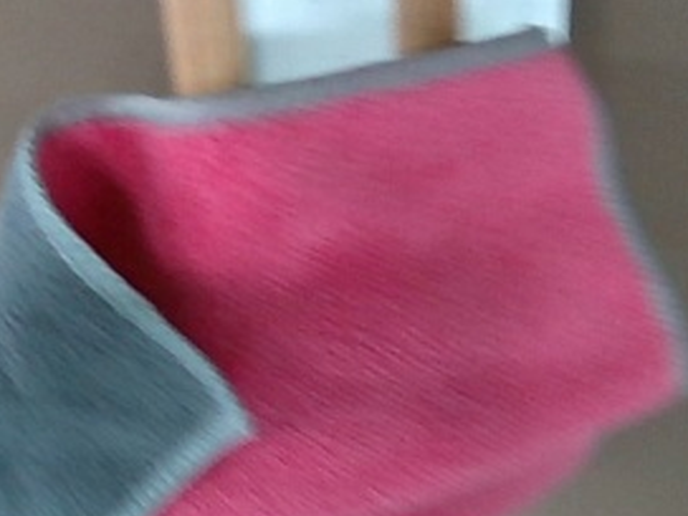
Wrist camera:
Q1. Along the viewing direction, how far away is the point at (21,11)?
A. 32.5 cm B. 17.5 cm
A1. A

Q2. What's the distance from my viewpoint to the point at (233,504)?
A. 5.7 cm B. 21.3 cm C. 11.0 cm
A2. B

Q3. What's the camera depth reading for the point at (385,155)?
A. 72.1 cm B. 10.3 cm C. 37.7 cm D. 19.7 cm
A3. D

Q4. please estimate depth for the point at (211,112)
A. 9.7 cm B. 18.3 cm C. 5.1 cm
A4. B

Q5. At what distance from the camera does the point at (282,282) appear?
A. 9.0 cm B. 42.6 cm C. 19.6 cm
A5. C

